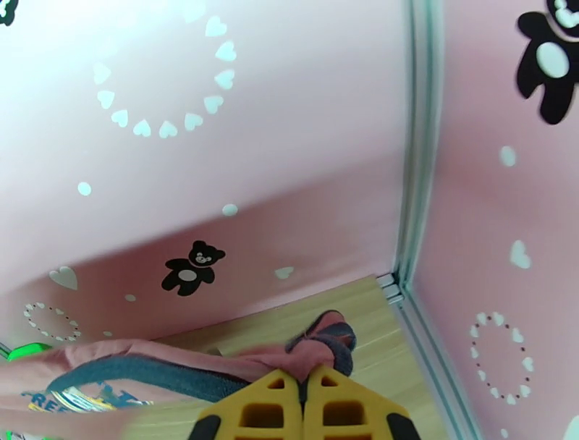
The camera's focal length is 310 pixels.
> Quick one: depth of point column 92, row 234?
38.9 cm
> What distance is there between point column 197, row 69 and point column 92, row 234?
29.9 cm
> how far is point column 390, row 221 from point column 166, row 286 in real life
42.3 cm
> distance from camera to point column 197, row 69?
28.6 cm
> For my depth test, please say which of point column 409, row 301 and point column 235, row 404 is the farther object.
point column 409, row 301
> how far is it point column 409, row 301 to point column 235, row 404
61.2 cm
